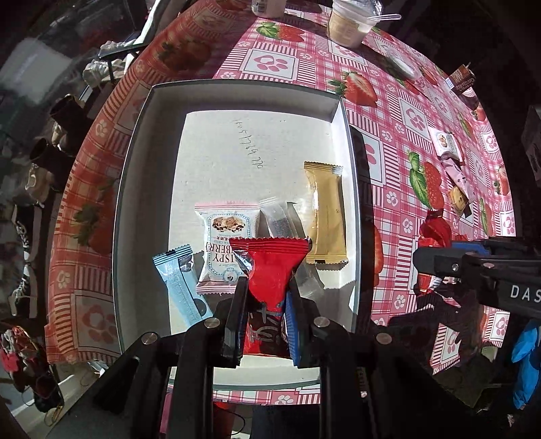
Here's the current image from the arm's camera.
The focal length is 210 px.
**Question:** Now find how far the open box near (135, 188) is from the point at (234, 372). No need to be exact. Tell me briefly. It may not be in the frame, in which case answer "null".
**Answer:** Roughly 199 millimeters.

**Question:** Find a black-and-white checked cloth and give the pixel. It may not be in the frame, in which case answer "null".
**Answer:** null

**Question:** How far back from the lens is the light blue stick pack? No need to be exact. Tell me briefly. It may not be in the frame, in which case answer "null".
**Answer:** Around 161 millimeters.

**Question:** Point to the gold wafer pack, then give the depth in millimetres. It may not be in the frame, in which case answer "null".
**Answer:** (325, 212), 181 millimeters

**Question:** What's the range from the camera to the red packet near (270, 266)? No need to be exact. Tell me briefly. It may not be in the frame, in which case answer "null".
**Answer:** That's 105 millimeters.

